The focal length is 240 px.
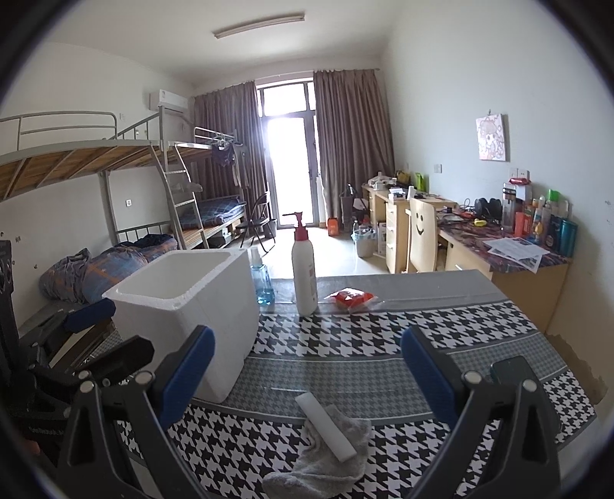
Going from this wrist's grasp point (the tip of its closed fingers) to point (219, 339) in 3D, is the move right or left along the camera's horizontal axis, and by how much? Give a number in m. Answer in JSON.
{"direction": "left", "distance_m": 0.111}

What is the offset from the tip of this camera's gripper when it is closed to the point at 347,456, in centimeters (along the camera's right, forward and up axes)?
(4.0, 4.8, -16.5)

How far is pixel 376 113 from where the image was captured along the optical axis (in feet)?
10.210

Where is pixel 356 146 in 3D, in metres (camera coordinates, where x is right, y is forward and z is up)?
(0.771, 3.360, 1.820)

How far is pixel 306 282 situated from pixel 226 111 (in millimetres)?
4086

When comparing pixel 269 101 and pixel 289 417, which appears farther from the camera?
pixel 269 101

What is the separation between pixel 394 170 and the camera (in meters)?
3.401

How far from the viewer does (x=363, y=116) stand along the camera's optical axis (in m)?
3.169

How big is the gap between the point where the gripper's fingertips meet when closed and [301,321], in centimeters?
31.8

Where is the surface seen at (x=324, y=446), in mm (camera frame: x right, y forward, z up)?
(18, 195, -199)

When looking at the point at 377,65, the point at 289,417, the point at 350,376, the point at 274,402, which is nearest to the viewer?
the point at 289,417

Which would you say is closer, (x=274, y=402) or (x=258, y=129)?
(x=274, y=402)

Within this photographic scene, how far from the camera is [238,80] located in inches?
119.70

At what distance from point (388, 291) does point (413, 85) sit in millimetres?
2692

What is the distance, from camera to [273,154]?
12.011 ft

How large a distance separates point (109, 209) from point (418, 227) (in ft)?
9.605

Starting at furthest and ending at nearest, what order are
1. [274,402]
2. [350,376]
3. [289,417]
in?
[350,376]
[274,402]
[289,417]

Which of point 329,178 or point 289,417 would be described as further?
point 329,178

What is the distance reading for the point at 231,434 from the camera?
217mm

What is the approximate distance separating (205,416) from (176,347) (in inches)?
4.37

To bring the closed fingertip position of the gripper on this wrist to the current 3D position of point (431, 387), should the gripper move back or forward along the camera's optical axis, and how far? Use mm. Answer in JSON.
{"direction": "back", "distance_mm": 56}

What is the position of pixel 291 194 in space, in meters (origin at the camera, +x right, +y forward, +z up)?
(-0.268, 3.899, 1.134)

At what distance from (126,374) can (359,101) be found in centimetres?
407.6

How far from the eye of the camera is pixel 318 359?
0.338 meters

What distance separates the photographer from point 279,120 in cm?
343.8

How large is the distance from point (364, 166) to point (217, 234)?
97.30 inches

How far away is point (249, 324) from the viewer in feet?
1.184
